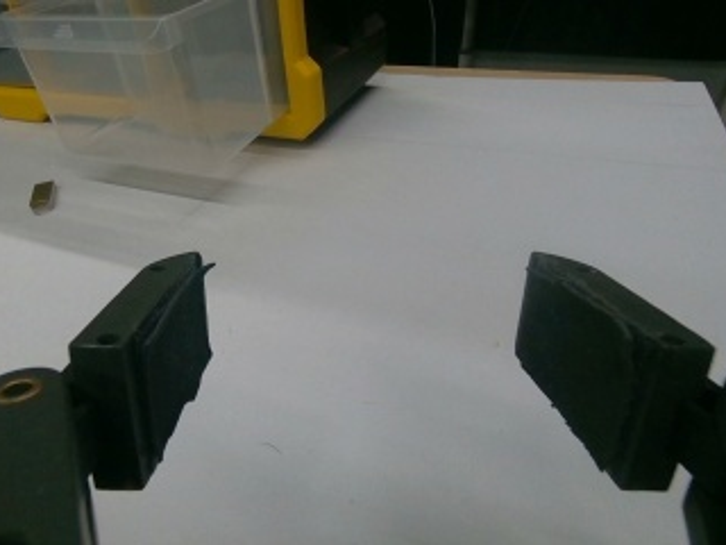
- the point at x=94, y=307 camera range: 211 millimetres
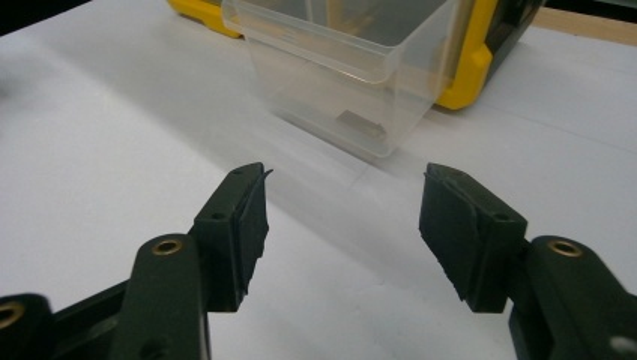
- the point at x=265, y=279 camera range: 189 millimetres
